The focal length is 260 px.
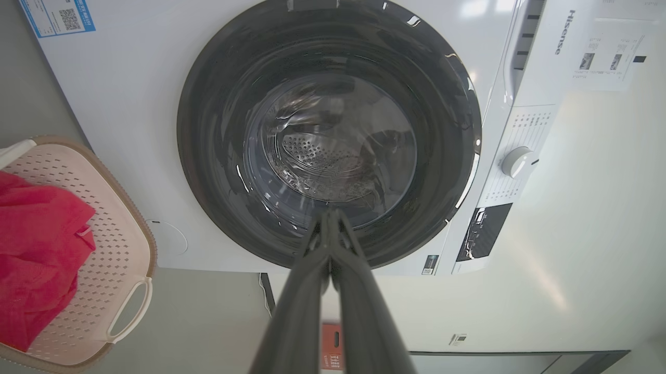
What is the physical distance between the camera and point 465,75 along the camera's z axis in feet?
1.113

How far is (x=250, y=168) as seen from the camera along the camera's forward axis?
45.5 cm

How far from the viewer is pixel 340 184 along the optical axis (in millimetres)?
500

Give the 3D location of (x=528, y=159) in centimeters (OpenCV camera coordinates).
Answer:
(32.6, -3.5, 41.2)

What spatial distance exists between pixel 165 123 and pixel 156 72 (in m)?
0.082

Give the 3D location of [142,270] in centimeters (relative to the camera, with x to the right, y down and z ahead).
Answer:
(-34.4, 16.5, 45.0)

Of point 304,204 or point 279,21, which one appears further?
point 304,204

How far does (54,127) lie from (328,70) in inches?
18.20

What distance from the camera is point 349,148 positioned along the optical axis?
46.2 cm

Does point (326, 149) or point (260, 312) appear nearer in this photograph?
point (326, 149)

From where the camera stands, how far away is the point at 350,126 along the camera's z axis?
0.439 meters

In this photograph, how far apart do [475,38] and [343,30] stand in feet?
0.591

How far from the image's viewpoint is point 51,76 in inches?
15.51

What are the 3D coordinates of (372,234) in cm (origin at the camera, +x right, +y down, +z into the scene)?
(7.9, 10.6, 49.4)

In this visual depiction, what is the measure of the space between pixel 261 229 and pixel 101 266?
0.934 feet

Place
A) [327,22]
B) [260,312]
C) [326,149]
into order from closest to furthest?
1. [327,22]
2. [326,149]
3. [260,312]

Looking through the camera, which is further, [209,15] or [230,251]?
[230,251]

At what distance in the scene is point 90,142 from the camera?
447 millimetres

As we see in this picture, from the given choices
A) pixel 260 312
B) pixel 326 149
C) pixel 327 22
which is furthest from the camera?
pixel 260 312

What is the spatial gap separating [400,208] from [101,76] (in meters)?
0.546

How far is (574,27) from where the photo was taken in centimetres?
32.2

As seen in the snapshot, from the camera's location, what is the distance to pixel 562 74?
1.164 ft

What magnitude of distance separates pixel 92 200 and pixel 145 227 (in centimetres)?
8.9
